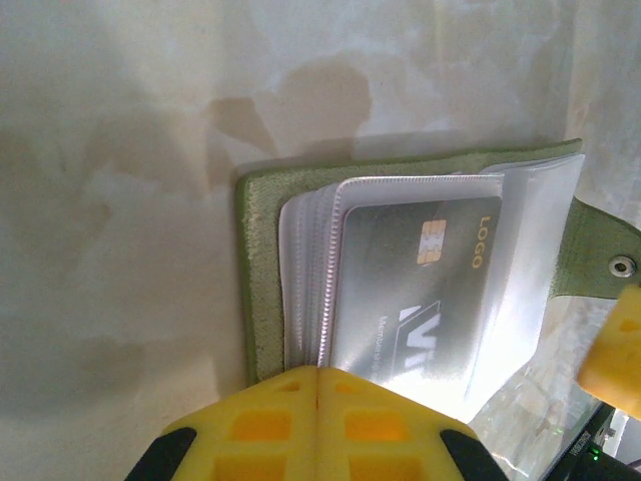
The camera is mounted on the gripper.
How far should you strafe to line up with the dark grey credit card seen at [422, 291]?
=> right 2.7 cm
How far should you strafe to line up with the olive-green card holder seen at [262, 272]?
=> left 1.1 cm
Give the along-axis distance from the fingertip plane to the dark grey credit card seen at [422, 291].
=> about 1.7 cm
